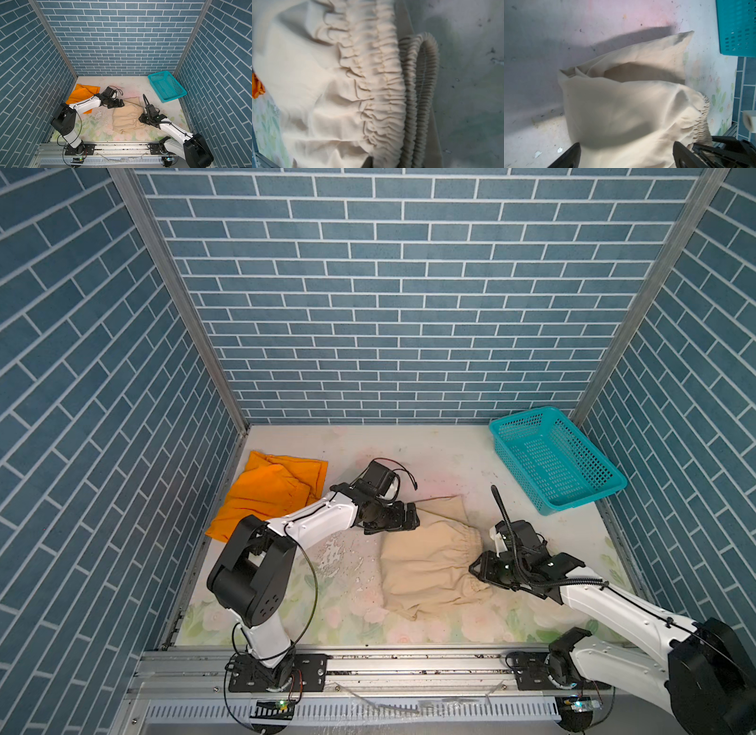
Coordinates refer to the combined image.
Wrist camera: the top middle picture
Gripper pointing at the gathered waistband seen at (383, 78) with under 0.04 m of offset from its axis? No.
